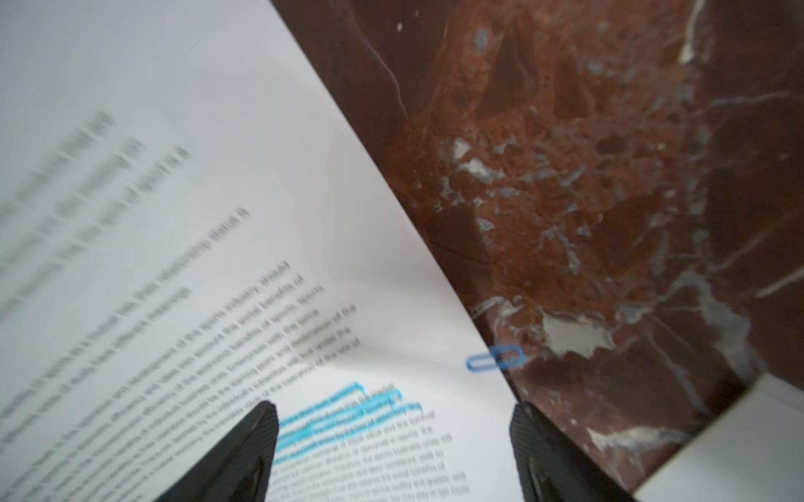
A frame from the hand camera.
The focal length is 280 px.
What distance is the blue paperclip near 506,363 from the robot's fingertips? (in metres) 0.046 metres.
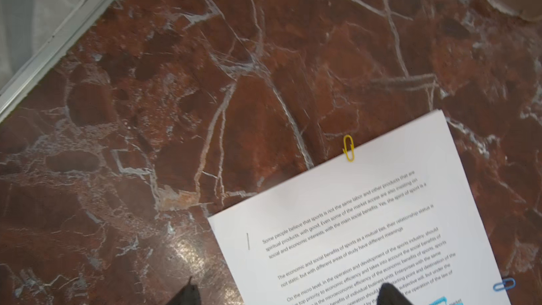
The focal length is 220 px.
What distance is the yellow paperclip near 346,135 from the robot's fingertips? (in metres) 0.127 metres.
